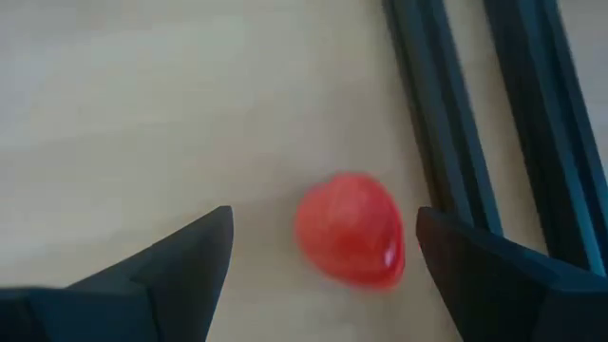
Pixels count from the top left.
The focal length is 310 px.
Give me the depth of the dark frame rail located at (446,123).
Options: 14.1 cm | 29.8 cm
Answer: 14.1 cm
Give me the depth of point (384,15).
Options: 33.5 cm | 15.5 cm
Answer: 15.5 cm
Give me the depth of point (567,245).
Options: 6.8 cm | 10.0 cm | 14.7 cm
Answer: 14.7 cm
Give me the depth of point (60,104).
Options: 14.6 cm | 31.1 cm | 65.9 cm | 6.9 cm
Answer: 14.6 cm
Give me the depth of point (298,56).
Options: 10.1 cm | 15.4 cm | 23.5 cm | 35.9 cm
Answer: 15.4 cm
